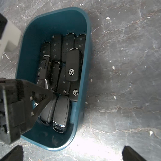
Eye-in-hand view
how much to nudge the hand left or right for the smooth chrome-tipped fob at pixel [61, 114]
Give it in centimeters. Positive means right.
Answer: -3.0
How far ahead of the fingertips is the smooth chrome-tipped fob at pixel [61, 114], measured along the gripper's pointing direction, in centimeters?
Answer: 12.4
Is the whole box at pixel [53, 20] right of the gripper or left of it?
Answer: left
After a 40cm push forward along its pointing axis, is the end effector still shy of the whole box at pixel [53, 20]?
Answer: No
